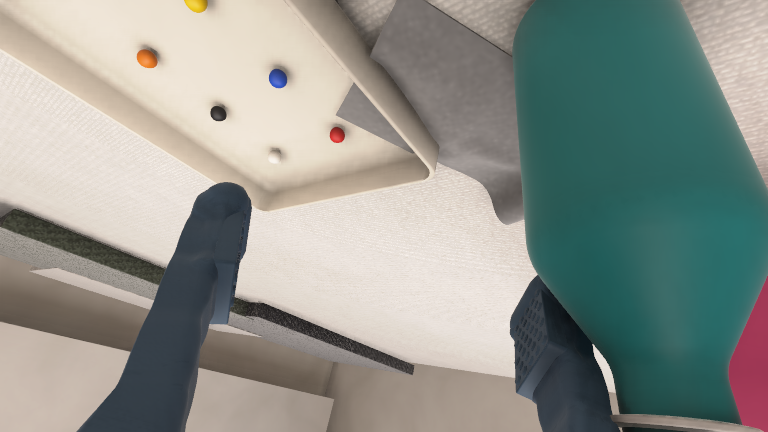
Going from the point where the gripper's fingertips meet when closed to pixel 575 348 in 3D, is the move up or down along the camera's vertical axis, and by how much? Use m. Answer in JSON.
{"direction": "down", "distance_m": 0.021}

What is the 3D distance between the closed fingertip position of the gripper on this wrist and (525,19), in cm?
10.6

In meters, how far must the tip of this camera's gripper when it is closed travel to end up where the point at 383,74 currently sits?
0.10

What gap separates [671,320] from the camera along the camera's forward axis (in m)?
0.08

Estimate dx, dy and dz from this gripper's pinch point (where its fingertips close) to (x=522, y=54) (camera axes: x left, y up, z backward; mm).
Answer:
(-50, 77, -3)

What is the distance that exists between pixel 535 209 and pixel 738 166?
4.4 cm

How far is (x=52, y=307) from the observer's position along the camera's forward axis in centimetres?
138.6

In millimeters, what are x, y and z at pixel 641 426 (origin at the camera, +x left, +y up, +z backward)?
(-55, -45, -78)

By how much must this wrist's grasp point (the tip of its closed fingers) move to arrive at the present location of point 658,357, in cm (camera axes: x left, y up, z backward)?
(-5.8, -1.5, 5.4)

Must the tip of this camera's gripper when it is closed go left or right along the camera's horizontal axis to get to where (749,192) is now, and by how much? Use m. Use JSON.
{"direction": "right", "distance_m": 0.077}

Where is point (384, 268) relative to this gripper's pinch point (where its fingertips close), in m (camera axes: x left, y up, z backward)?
(0.001, -0.051, -0.337)

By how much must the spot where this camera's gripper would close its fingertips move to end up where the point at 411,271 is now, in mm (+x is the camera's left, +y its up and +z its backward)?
(-32, -53, -325)

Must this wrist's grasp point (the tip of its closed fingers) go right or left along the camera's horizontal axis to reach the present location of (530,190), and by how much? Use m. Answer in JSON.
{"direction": "right", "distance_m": 0.042}

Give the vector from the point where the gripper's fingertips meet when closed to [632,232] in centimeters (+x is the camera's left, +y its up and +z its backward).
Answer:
(-5.4, 1.2, 5.2)

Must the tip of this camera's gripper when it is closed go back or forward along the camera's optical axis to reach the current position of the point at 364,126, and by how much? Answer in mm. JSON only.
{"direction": "forward", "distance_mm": 94}

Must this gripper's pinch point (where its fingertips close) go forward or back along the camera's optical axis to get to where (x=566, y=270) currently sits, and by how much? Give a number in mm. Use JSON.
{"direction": "back", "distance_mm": 40}

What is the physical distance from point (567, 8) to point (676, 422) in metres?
0.12

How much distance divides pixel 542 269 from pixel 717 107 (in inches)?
2.33

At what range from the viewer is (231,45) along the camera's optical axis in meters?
0.20

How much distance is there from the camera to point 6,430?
1102 millimetres
